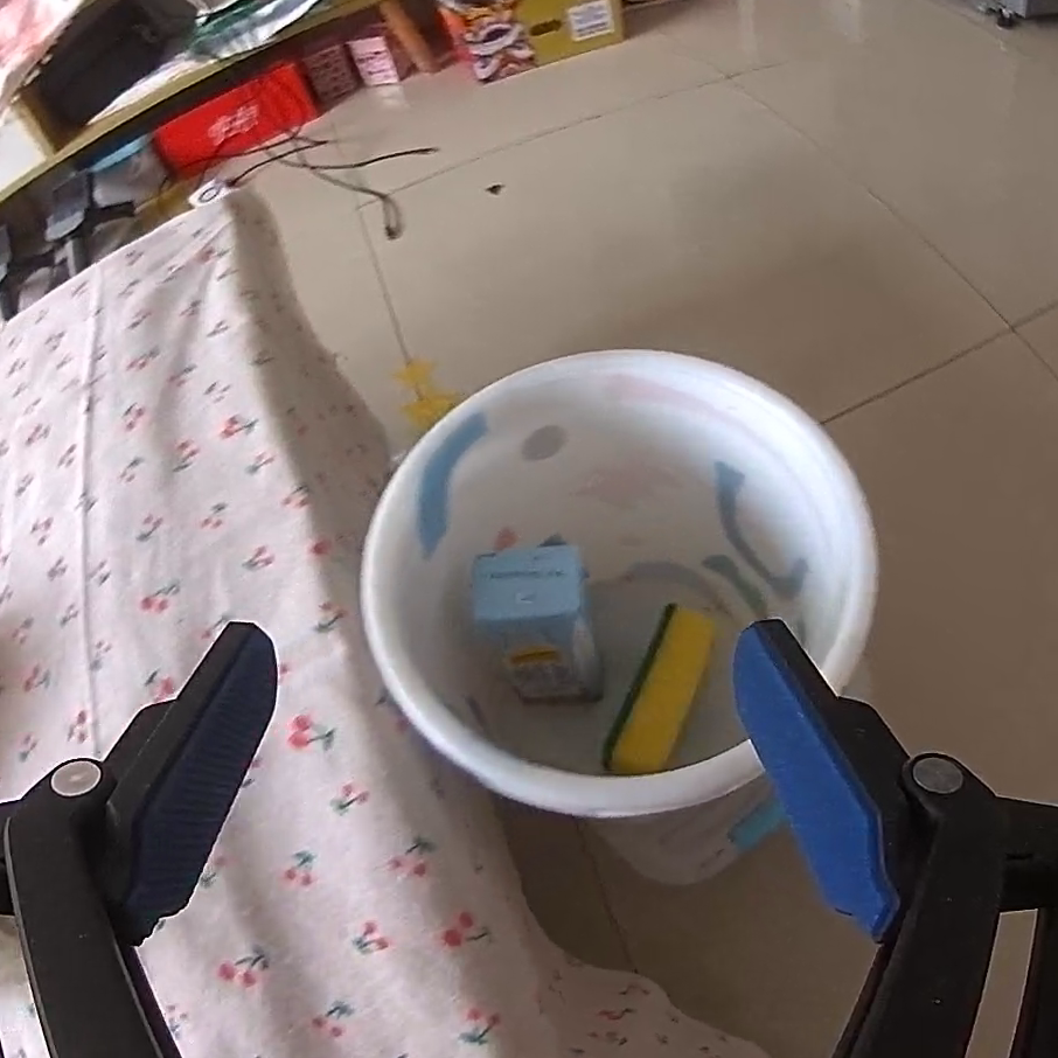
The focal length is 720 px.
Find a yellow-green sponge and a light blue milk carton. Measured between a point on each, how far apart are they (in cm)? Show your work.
Yellow-green sponge: at (661, 690), depth ≈ 34.7 cm
Light blue milk carton: at (538, 614), depth ≈ 30.4 cm
Difference across the image ≈ 8.4 cm
Depth difference = 34.7 - 30.4 = 4.3 cm
Distance = √(difference across the image² + depth difference²) = √(8.4² + 4.3²) = 9.4 cm
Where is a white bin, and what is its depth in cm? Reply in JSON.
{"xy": [842, 556], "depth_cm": 24.1}
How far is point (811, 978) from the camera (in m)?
0.368
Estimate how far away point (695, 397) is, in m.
0.304
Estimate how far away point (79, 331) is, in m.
0.391
